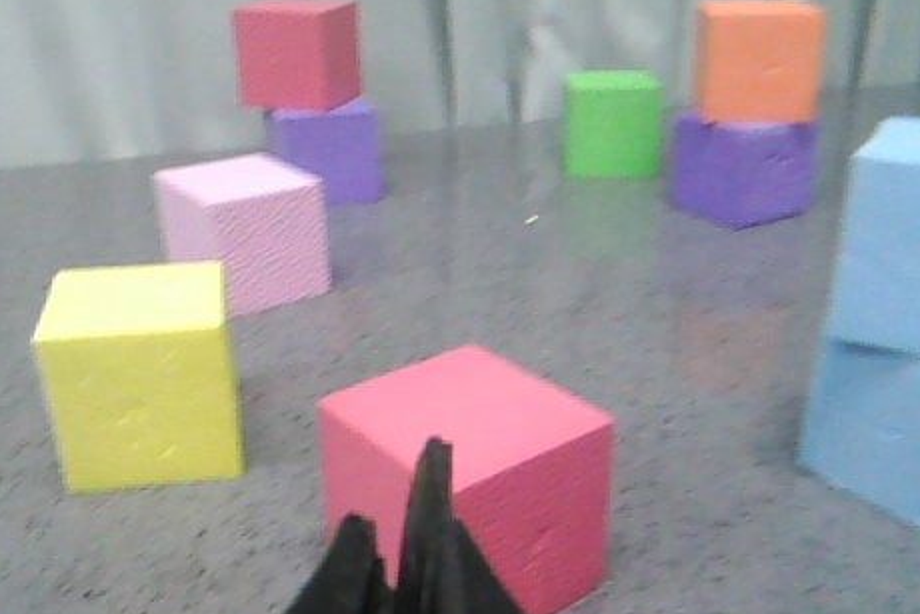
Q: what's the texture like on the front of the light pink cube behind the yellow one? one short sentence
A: It has a fine, rippled texture.
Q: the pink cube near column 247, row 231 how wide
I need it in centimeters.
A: About 9cm
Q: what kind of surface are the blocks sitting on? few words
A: dark grey, slightly shiny, speckled surface
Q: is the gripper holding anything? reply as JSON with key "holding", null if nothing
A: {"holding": null}
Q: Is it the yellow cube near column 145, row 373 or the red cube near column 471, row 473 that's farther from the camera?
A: The yellow cube
